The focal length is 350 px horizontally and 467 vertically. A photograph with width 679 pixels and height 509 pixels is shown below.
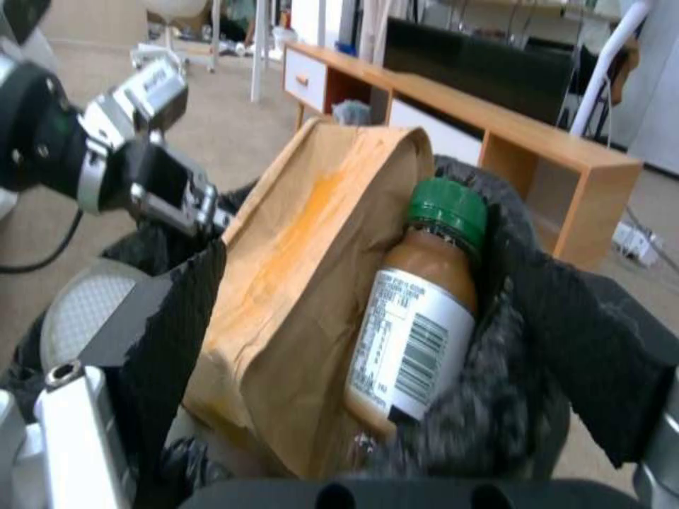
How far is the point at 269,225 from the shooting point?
18.3cm

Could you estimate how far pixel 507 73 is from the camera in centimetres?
132.0

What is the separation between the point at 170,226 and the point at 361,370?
0.18 metres

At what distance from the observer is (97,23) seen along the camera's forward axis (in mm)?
3116

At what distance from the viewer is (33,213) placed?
1.05m

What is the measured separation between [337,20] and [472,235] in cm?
405.0

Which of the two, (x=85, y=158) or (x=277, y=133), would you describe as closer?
(x=85, y=158)

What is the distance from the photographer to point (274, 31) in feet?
13.57

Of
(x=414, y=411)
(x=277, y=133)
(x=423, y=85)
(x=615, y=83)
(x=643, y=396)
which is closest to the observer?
(x=643, y=396)

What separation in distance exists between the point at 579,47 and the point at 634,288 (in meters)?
1.53

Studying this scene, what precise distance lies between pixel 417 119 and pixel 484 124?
11.72 inches

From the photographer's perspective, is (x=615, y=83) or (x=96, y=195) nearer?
(x=96, y=195)

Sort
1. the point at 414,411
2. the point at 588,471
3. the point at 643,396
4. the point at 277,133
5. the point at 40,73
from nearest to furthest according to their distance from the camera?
the point at 643,396 → the point at 414,411 → the point at 40,73 → the point at 588,471 → the point at 277,133

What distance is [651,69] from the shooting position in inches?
116.83

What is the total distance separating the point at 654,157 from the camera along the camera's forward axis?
9.805 ft

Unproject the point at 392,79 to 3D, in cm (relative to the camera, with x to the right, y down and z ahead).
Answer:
(22.5, -55.6, 146.4)

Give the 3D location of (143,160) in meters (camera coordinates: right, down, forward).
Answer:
(-0.129, -0.046, 0.225)

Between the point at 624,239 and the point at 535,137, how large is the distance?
36.79 inches

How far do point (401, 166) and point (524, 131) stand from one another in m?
1.05

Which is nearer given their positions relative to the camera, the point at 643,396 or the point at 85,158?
the point at 643,396

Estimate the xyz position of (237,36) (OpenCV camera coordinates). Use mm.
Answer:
(-1296, -2065, 4350)

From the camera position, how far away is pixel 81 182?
0.740ft

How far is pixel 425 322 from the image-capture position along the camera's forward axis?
0.13 meters
